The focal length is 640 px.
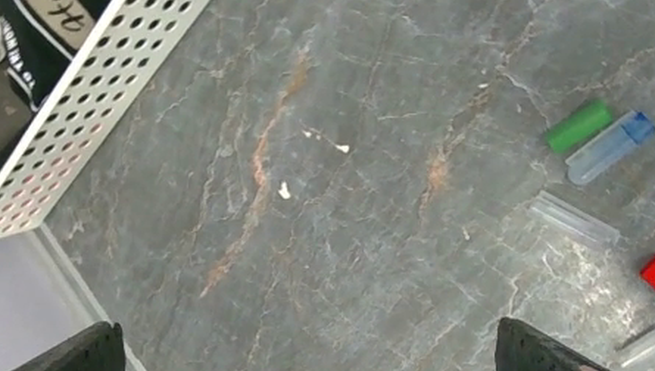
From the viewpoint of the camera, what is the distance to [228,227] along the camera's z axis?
415 mm

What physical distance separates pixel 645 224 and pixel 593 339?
2.56 inches

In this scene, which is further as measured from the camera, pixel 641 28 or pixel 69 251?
pixel 69 251

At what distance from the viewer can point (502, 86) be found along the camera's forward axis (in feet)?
1.10

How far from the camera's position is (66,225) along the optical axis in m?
0.47

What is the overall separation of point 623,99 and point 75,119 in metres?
0.31

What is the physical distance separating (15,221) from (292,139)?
0.21m

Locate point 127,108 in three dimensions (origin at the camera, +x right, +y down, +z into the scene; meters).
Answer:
(-0.135, -0.051, 0.434)

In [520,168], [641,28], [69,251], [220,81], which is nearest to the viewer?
[641,28]

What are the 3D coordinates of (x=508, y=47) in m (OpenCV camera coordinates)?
(0.091, -0.069, 0.331)

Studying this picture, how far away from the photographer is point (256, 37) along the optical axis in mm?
389

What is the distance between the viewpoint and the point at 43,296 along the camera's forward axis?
0.50 m

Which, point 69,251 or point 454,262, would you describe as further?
point 69,251

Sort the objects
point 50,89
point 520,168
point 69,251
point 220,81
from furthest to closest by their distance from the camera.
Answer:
1. point 69,251
2. point 220,81
3. point 50,89
4. point 520,168

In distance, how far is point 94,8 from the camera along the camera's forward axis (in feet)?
1.17

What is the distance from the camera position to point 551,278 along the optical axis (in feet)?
1.09

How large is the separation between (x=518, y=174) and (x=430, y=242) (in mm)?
61

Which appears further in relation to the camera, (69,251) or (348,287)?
(69,251)

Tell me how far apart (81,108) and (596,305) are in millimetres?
313

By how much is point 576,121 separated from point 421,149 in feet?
0.27

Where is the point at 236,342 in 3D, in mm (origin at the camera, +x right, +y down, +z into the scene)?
(-62, 107, 423)

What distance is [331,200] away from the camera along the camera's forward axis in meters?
0.38

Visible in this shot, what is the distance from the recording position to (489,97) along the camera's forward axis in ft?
1.11
